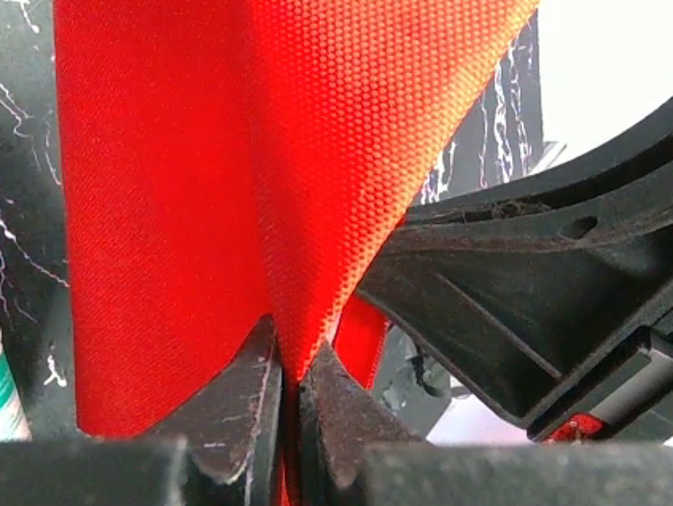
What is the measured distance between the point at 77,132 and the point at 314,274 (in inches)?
3.46

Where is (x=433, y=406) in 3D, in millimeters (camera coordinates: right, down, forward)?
(85, 135, 555)

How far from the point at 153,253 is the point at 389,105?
0.082m

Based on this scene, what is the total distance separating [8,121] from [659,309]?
0.216 m

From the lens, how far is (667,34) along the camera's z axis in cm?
63.9

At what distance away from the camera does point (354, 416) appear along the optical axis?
0.088 meters

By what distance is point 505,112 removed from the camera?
61.1 centimetres

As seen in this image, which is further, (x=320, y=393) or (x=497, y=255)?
(x=497, y=255)

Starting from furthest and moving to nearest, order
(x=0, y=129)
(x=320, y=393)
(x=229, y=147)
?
1. (x=0, y=129)
2. (x=229, y=147)
3. (x=320, y=393)

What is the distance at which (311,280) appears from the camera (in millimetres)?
105

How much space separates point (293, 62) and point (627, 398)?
12.7 cm

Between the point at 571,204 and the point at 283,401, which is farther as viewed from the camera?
the point at 571,204

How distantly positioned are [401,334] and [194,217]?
14.44 inches

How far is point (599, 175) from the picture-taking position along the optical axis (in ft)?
0.564

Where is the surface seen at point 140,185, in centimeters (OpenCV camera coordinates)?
(-4.8, -1.7, 15.2)

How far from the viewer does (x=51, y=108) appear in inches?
9.13

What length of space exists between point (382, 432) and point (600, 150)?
12.9 cm

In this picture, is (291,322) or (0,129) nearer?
(291,322)

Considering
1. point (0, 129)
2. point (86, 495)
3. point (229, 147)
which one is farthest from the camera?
point (0, 129)

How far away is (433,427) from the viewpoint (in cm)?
56.2

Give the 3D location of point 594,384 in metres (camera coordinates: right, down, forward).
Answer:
(0.068, 0.035, 0.170)

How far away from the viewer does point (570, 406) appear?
17.5cm

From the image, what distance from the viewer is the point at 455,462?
33 mm
